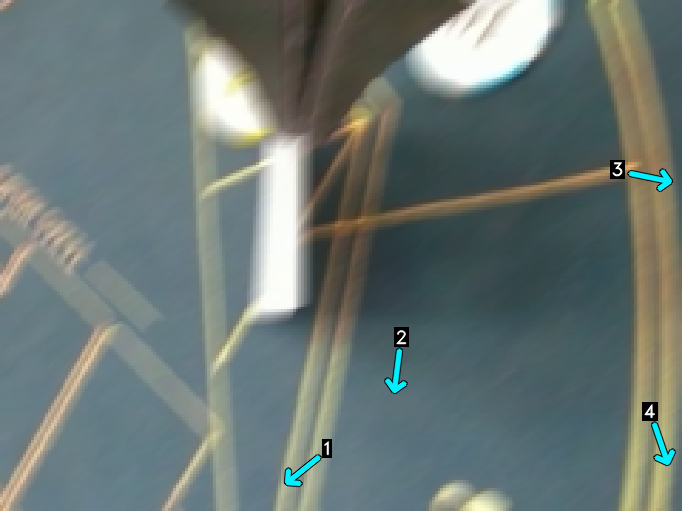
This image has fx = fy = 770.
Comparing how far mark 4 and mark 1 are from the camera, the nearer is mark 4.
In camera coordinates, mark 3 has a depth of 174 mm.
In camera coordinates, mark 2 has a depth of 196 mm.
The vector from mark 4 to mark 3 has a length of 59 mm.
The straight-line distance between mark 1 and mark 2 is 39 mm.
